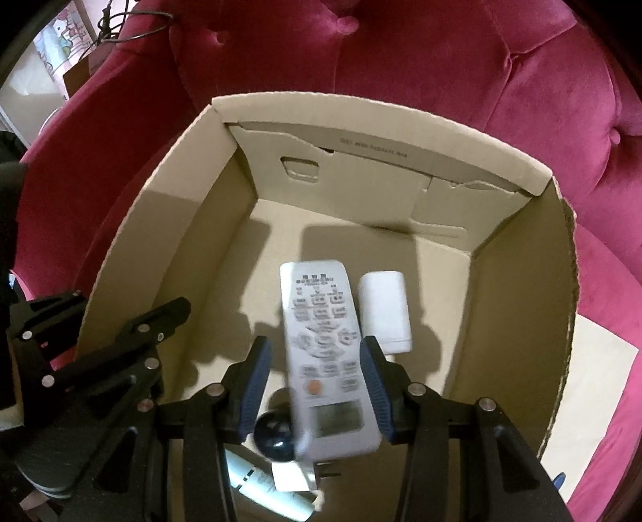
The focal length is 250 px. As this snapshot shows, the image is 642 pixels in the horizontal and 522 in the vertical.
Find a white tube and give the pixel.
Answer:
(264, 482)

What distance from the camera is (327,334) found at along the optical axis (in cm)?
14.8

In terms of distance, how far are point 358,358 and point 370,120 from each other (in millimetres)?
134

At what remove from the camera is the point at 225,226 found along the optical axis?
0.626 ft

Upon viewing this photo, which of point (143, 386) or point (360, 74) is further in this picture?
point (360, 74)

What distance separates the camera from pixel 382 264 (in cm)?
19.4

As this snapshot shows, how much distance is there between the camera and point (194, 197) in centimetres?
13.7

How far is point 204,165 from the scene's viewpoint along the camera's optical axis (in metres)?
0.14

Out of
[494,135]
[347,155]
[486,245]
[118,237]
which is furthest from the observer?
[494,135]

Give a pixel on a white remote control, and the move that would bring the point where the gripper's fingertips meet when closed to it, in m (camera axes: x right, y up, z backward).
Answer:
(327, 353), offset (0.005, -0.008, -0.013)

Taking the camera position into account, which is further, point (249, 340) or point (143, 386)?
point (249, 340)

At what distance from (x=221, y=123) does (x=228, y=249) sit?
11.0 centimetres

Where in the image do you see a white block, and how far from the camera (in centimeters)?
[385,309], 14.1 centimeters

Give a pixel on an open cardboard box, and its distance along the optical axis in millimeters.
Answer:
[381,121], 107 millimeters

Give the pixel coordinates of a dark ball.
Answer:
(274, 438)

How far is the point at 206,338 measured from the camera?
7.48 inches

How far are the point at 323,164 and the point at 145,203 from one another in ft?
0.38

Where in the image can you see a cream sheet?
(594,386)

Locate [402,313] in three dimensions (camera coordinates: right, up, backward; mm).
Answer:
(50, -21, -139)

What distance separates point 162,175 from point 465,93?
11.36 inches

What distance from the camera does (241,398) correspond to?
2.73 inches

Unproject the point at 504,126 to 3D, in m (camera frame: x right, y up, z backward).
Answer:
(0.208, 0.169, -0.176)

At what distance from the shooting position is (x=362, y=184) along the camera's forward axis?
0.16 metres
